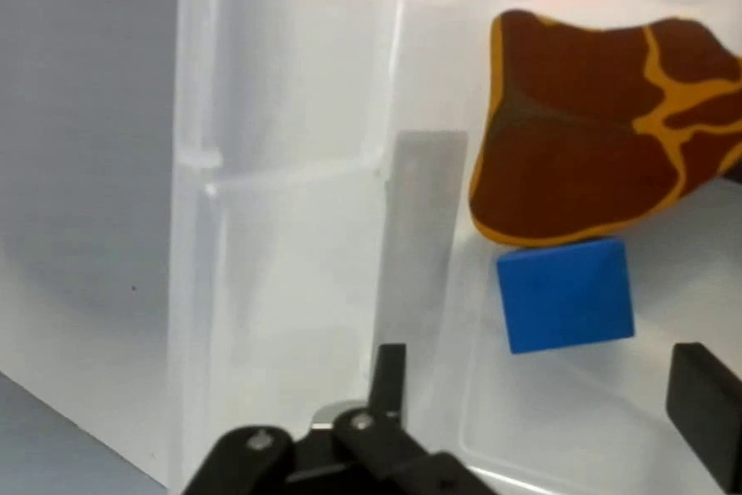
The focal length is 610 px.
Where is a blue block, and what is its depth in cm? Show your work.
Position in the image: (566, 298)
Edge pixels: (502, 305), (630, 286)
Size in the image = √((630 − 502)² + (305 − 286)²) = 129 px
Physical size ≈ 3.7 cm
Distance from the camera = focal length × physical size ÷ size in the image = 610 × 3.7 ÷ 129 = 17.5 cm
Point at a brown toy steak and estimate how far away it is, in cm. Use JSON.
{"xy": [576, 141], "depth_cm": 17.2}
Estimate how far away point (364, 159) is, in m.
0.224
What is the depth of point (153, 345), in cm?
29.8
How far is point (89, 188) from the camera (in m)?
0.279
